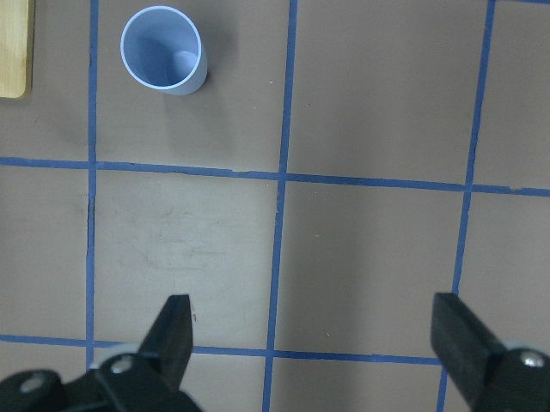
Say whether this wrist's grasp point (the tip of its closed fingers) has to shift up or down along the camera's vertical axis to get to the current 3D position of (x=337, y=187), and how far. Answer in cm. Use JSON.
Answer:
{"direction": "up", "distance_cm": 6.0}

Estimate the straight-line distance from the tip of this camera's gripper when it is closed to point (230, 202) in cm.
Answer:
36.5

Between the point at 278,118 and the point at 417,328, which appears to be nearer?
the point at 278,118

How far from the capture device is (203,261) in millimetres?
523

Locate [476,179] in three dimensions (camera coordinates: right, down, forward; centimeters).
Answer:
(25.0, -3.1, 51.6)

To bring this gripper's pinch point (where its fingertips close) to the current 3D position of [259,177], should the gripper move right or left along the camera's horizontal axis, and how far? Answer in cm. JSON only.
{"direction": "left", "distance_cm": 4.0}

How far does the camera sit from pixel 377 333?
21.28 inches

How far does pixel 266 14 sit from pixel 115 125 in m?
0.231

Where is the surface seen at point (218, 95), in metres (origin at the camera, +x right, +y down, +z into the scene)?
(-0.078, -0.134, 0.497)

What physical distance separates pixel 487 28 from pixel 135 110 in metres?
0.446

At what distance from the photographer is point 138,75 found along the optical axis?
0.409 m

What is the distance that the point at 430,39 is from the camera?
49.2 centimetres

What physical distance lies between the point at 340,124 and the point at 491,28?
0.714 ft

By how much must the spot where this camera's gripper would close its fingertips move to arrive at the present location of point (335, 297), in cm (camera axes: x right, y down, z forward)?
(5.9, 8.5, 37.3)

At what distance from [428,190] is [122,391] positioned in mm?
486

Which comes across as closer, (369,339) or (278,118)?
(278,118)

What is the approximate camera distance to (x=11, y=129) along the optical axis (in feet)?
1.629

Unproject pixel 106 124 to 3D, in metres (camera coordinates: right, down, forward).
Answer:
(-0.219, -0.099, 0.499)

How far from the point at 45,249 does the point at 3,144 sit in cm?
14.1

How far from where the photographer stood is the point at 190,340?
0.472ft

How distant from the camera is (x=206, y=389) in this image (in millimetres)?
546

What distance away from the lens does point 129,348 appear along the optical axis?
21.15 inches

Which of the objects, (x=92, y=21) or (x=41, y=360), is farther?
(x=41, y=360)

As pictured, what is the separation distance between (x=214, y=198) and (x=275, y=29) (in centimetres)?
22.1

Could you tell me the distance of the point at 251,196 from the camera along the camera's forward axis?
0.513 meters
